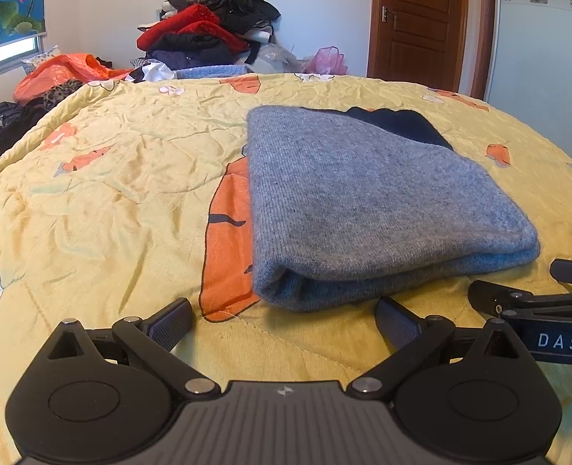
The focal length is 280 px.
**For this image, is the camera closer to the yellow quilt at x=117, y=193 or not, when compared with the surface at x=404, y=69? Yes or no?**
Yes.

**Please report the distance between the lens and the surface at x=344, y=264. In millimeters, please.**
Depth: 137 millimeters.

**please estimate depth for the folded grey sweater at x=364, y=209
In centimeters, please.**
Around 17.5 centimeters.

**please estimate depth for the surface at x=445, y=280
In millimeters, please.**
I'd estimate 157 millimeters.

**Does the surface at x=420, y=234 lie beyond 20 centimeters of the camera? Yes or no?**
No.

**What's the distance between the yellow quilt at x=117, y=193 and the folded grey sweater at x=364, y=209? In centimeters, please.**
About 21.2 centimeters apart.

